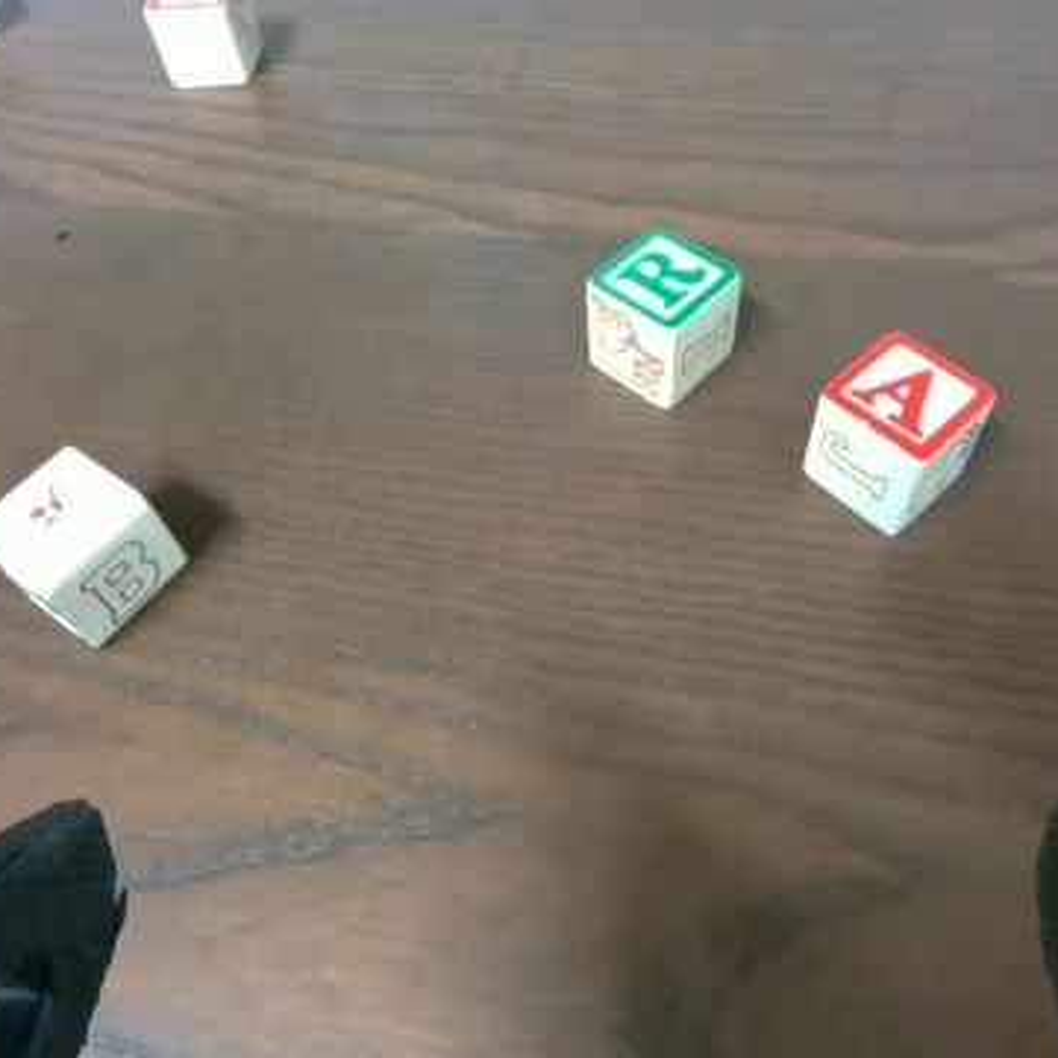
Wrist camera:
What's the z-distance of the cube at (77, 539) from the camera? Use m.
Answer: Roughly 0.212 m.
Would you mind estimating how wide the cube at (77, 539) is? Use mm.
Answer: Something like 39 mm.
